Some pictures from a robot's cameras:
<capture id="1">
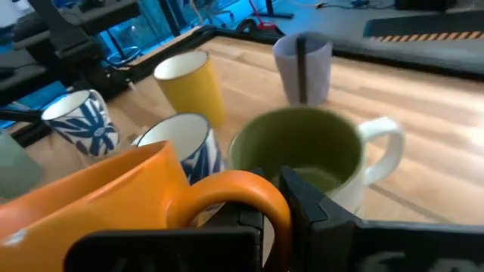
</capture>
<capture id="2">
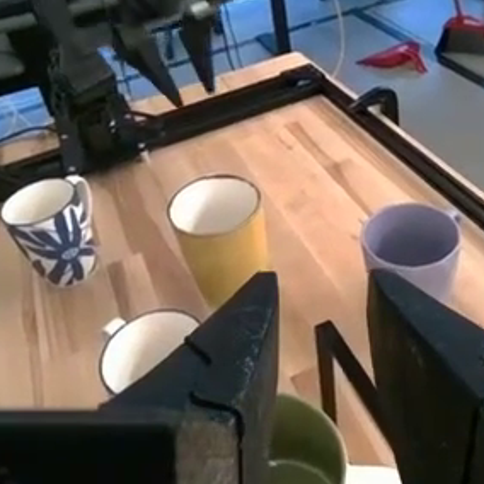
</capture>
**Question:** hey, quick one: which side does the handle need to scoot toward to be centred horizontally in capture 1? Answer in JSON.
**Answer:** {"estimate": "left"}

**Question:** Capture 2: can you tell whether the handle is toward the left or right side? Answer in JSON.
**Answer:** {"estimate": "right"}

